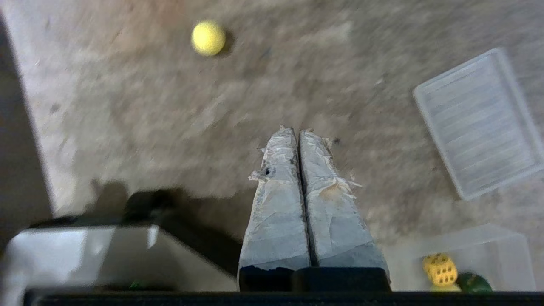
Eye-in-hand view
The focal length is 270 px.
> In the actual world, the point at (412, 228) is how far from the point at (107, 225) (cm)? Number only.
60.1
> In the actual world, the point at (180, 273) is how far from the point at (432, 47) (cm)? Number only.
63.5
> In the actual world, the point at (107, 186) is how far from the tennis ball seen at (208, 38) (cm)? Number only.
43.7
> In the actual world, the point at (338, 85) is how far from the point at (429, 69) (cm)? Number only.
18.7
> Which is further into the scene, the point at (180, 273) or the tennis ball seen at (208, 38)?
tennis ball seen at (208, 38)
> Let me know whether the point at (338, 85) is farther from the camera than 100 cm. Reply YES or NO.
NO
